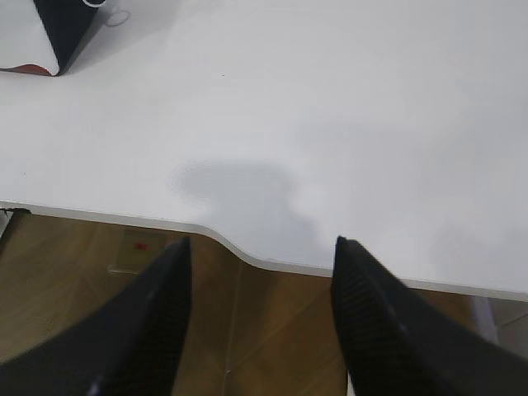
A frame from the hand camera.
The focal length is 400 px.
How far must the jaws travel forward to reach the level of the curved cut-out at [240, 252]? The curved cut-out at [240, 252]: 17.7 centimetres.
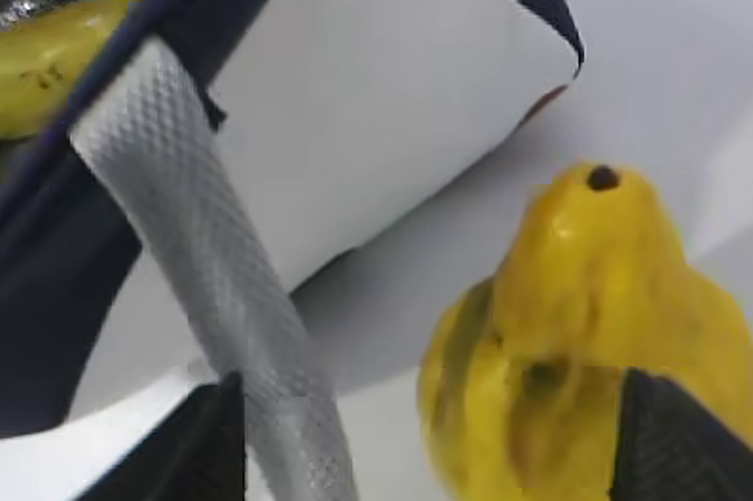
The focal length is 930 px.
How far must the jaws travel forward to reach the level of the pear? The pear: 4.9 centimetres.
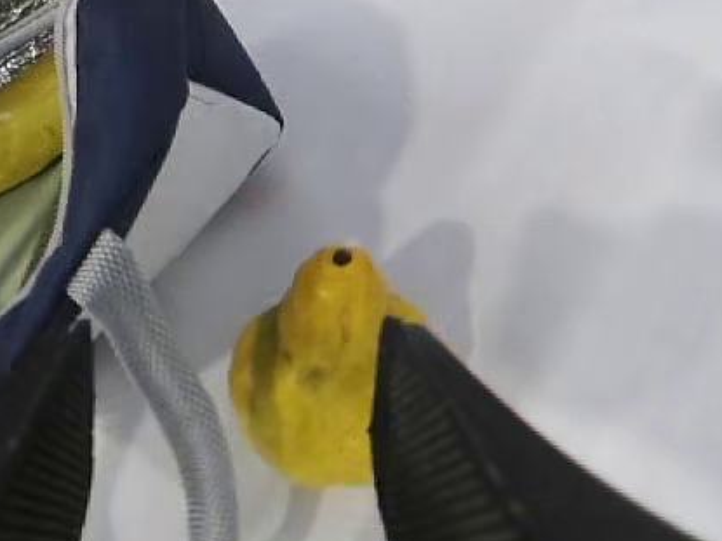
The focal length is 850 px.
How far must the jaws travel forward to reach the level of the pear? The pear: 12.3 centimetres.
